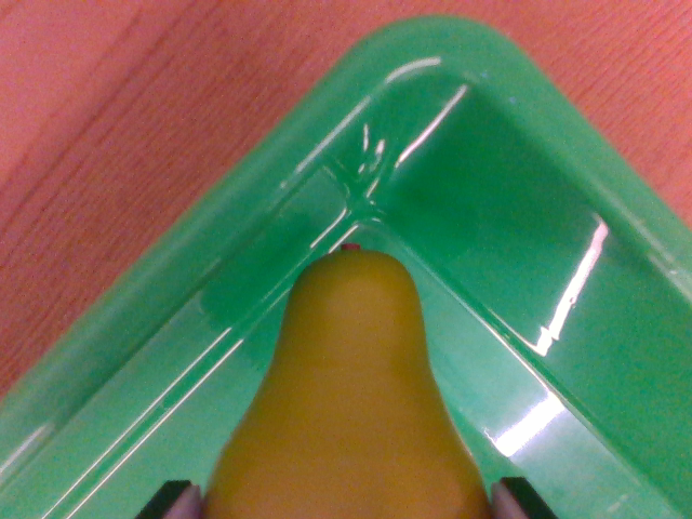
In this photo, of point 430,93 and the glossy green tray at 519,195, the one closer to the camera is point 430,93.
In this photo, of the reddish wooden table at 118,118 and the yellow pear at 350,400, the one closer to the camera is the yellow pear.
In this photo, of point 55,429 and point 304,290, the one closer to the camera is point 55,429.
